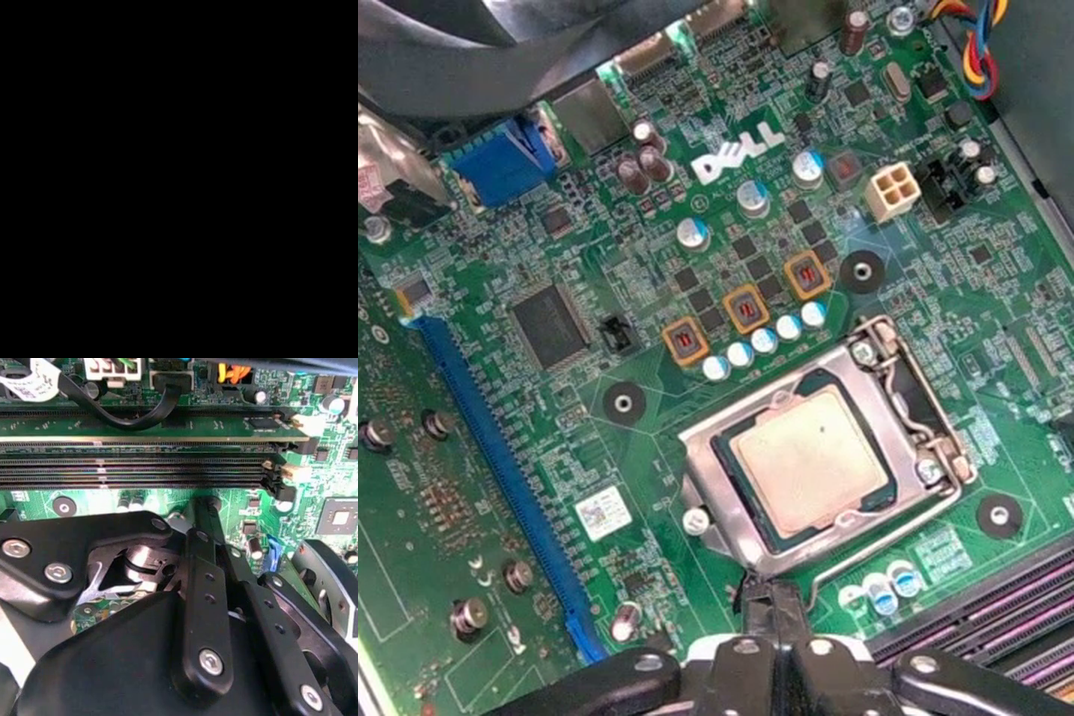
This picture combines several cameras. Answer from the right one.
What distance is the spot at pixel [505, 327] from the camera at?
about 6.7 inches
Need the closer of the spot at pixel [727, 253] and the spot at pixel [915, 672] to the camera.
the spot at pixel [915, 672]
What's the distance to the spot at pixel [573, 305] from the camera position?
about 6.6 inches
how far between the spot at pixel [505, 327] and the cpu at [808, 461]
about 3.7 inches
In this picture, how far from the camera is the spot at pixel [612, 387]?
about 6.6 inches
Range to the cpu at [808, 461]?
about 6.1 inches
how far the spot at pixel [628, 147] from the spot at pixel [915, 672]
about 5.8 inches
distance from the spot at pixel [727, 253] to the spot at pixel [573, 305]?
about 1.8 inches
